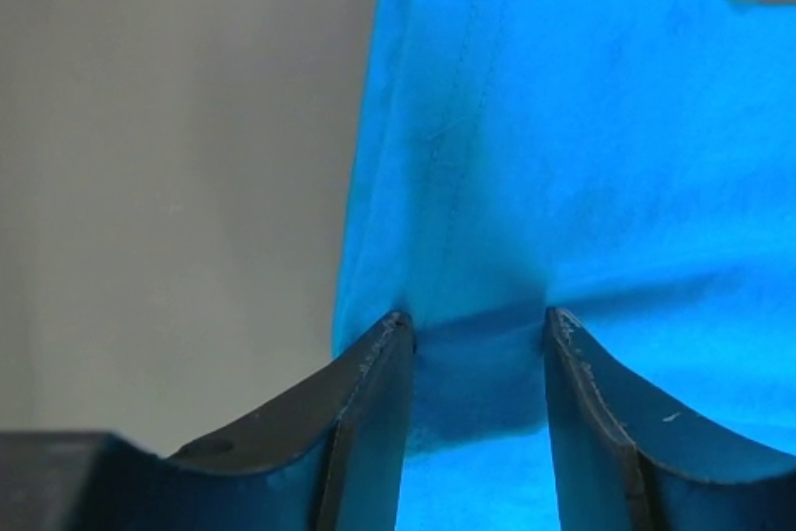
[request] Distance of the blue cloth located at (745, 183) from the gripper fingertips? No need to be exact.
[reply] About 3 in.
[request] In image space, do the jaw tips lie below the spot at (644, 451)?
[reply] No.
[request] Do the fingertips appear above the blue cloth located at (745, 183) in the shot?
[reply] No.
